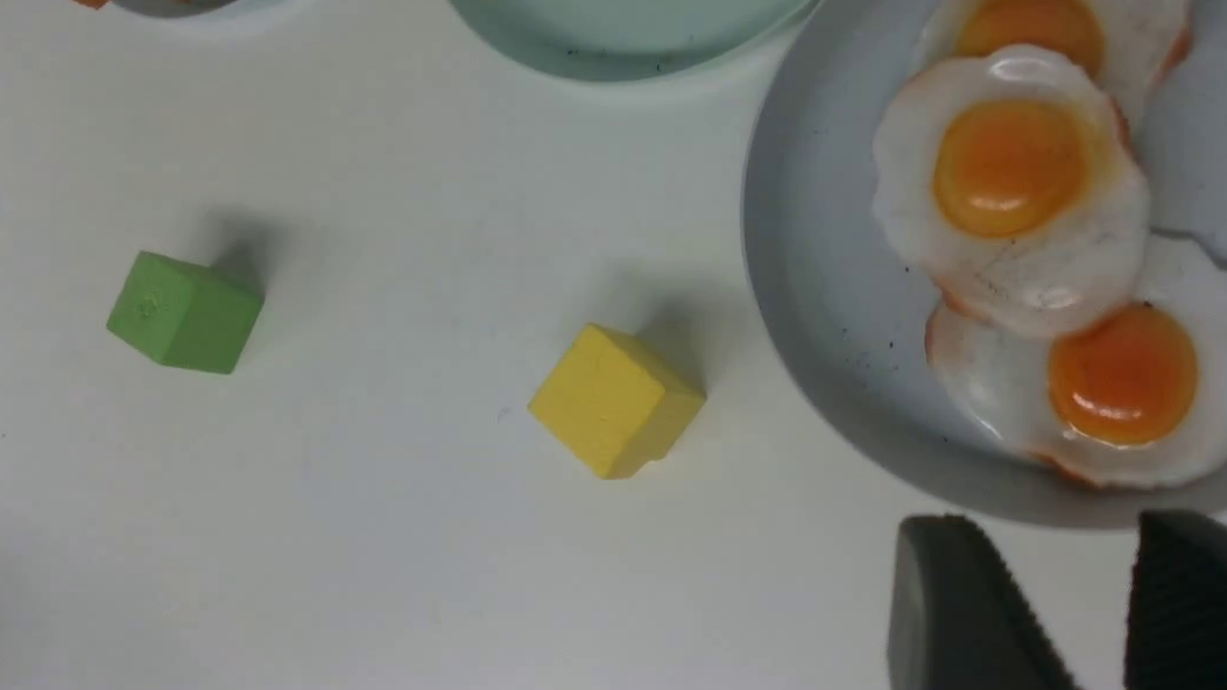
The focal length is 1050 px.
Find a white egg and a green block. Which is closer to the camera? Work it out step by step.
White egg: at (1015, 384), depth ≈ 30.2 cm
Green block: at (182, 317), depth ≈ 39.3 cm
Comparison: 30.2 < 39.3
Closer: white egg
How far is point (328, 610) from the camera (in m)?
0.395
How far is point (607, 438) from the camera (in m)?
0.318
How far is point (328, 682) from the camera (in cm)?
39.1
